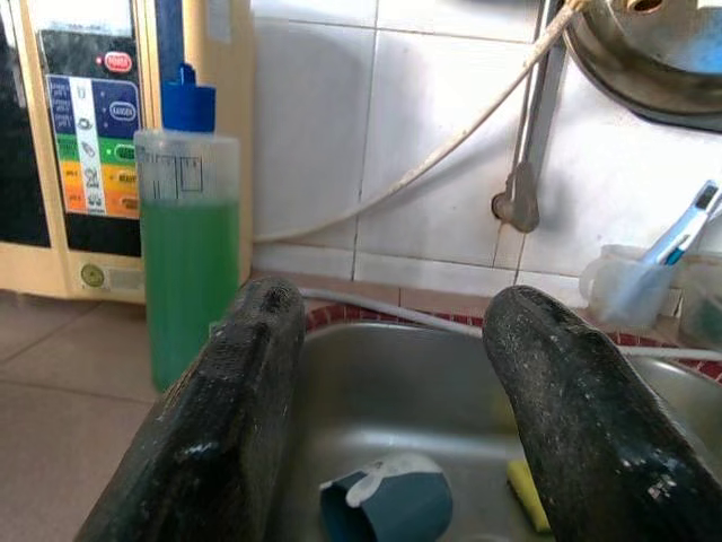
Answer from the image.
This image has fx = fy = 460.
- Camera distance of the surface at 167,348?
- about 28 cm
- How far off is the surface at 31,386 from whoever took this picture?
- about 29 cm
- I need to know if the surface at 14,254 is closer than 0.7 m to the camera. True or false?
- true
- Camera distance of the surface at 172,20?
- about 29 cm
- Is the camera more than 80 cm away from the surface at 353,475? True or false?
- false
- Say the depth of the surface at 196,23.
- about 30 cm
